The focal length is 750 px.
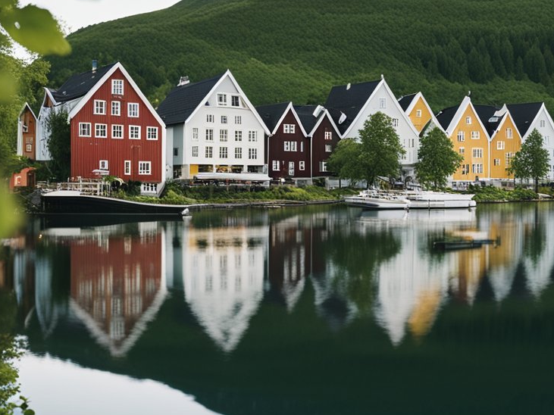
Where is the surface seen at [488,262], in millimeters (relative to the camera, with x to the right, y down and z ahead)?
(8182, 2134, 28553)

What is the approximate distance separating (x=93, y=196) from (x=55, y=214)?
291 centimetres

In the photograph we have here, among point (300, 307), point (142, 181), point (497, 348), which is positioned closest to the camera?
point (497, 348)

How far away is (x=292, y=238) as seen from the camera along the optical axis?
1464 inches

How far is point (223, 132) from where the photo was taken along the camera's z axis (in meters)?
72.8

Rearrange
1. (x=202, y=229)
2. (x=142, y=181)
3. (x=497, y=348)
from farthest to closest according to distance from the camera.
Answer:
(x=142, y=181)
(x=202, y=229)
(x=497, y=348)

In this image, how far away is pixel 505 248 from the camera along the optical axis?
33.1 meters

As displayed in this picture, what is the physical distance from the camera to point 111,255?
30860 millimetres

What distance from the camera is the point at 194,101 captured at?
72332 mm

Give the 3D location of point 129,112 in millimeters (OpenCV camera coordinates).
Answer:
(-11979, -7800, 63096)

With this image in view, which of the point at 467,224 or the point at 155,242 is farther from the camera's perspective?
the point at 467,224

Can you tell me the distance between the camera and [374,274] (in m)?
26.0

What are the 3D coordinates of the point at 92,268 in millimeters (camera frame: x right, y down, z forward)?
(-6422, 2142, 27128)

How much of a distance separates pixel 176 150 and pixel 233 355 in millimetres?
57911

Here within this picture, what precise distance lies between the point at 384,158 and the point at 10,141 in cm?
4927

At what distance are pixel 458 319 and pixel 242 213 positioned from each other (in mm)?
38088

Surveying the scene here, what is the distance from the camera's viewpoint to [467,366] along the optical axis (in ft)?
47.4

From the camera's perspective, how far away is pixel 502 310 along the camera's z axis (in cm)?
1965

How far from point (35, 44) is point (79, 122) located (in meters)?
61.8

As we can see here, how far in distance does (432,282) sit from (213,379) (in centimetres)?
1191

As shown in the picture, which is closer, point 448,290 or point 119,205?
point 448,290

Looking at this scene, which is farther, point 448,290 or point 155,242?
point 155,242

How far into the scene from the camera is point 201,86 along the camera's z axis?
73.4m
